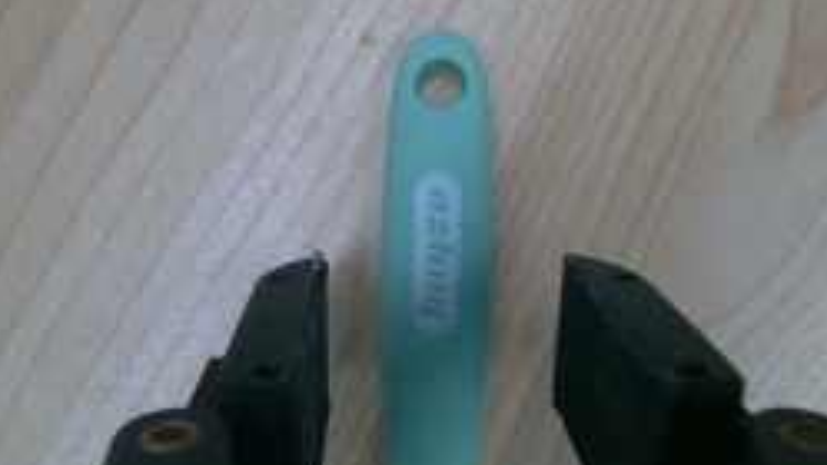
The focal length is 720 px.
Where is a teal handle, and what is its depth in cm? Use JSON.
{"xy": [440, 230], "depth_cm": 11.5}
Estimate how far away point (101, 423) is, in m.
0.124
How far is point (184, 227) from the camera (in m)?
0.122
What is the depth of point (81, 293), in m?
0.123
